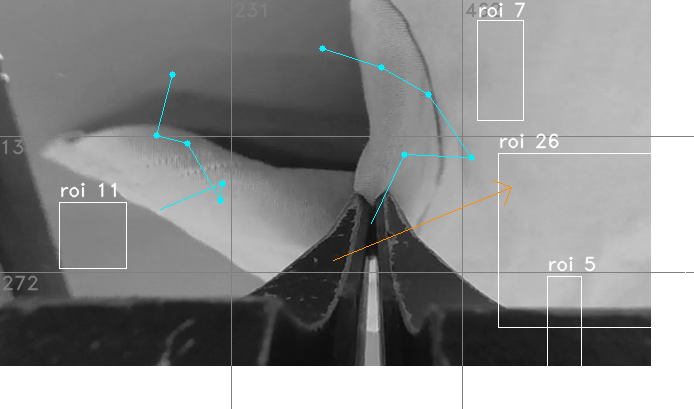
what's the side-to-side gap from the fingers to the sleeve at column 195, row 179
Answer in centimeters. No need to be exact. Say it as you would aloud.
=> left seven centimetres
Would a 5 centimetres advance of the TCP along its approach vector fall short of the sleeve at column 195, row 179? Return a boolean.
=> false
